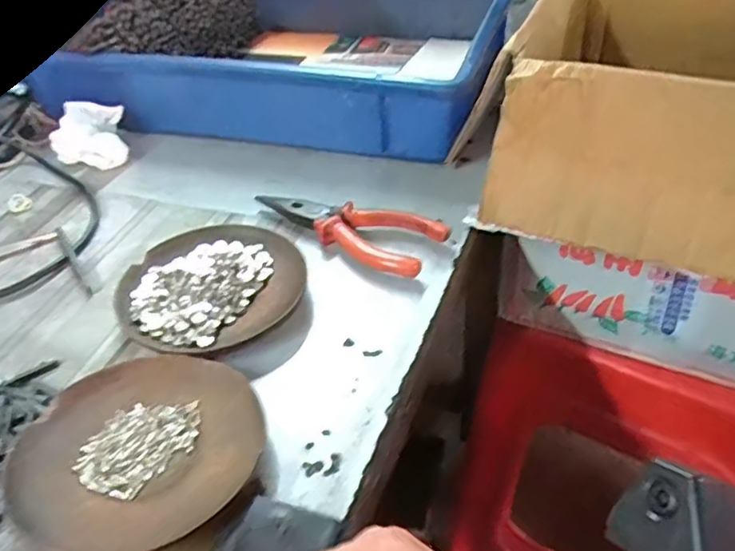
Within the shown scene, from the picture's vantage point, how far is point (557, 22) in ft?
1.629

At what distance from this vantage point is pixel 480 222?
1.408ft

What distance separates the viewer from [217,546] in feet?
0.856

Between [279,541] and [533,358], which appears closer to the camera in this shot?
[279,541]

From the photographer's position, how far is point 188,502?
0.276 m

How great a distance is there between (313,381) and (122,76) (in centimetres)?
35.7

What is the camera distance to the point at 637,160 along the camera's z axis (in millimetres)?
377

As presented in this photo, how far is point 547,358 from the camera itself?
566 millimetres

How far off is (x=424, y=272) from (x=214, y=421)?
16.3 centimetres

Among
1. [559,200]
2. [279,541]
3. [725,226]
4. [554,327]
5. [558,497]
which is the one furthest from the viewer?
[558,497]

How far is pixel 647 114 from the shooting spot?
0.365 m

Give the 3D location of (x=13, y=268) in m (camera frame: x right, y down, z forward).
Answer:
(-0.245, -0.005, 0.437)

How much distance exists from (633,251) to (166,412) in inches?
11.23

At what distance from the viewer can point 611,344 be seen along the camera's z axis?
516mm

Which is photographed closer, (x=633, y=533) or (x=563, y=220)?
(x=633, y=533)

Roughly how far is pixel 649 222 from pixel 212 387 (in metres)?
0.270

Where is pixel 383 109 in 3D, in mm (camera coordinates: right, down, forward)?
(12, -127, 482)

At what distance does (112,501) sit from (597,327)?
38.1cm

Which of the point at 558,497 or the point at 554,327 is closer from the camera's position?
the point at 554,327

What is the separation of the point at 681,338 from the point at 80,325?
1.379 ft

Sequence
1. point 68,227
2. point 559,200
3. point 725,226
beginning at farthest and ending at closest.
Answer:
point 68,227
point 559,200
point 725,226

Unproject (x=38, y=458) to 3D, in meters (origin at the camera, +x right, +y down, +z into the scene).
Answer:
(-0.154, 0.086, 0.295)

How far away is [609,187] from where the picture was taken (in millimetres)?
387
